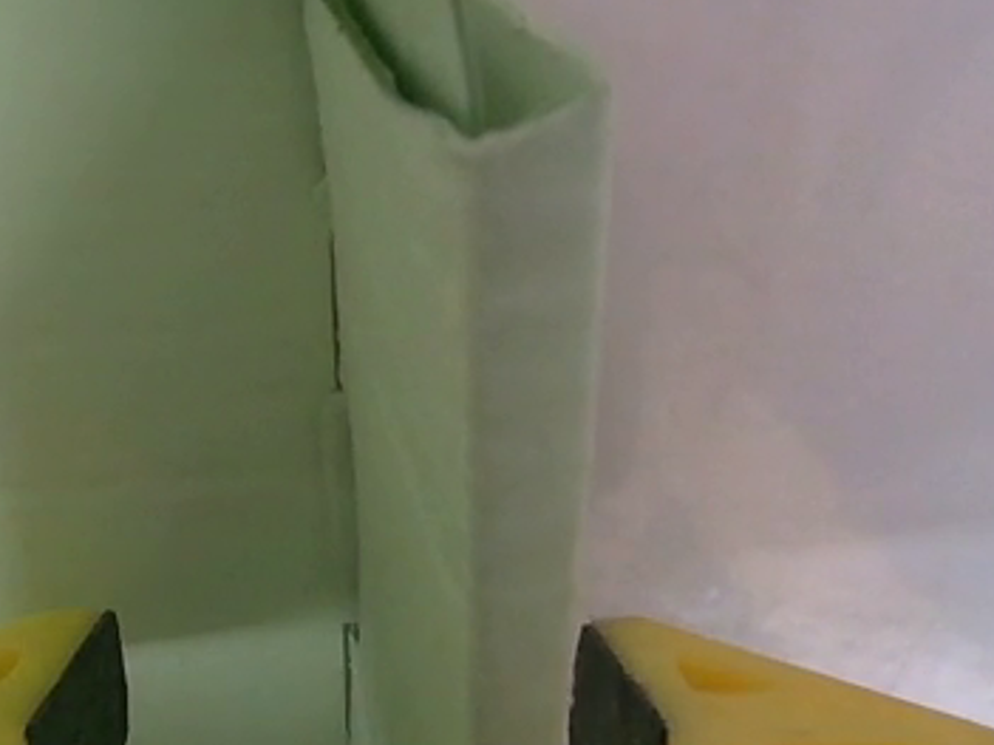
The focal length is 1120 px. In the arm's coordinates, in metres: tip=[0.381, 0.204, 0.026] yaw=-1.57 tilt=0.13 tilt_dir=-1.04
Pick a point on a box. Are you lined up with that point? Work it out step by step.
Box: pixel (468, 409)
Spot straight below the gripper: (350, 664)
Error right in the picture ≈ 0.004 m
Error up in the picture ≈ 0.035 m
Picture right, in the arm's axes = (cos(yaw), sin(yaw)) = (cos(-1.57), sin(-1.57)) = (0.001, -1.000)
Picture up, in the arm's axes = (-sin(yaw), cos(yaw)) = (1.000, 0.001)
Move = error right × picture right + error up × picture up = 0.004 × (0.001, -1.000) + 0.035 × (1.000, 0.001) = (0.035, -0.004) m
New position = tip + move = (0.381, 0.204) + (0.035, -0.004) = (0.416, 0.200) m
Distance to move = √(0.035² + (-0.004)²) = 0.035 m
Lined up (within 0.02 m)? 0.035 ≥ 0.02, so no
